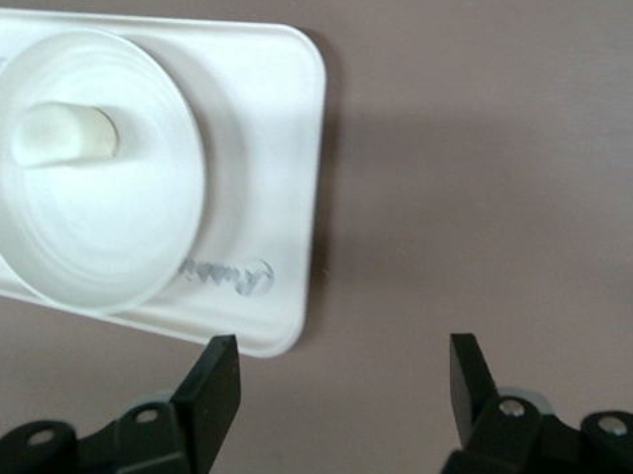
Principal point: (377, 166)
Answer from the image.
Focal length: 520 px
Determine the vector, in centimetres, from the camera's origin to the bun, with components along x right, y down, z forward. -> (-20.7, -2.2, 33.9)
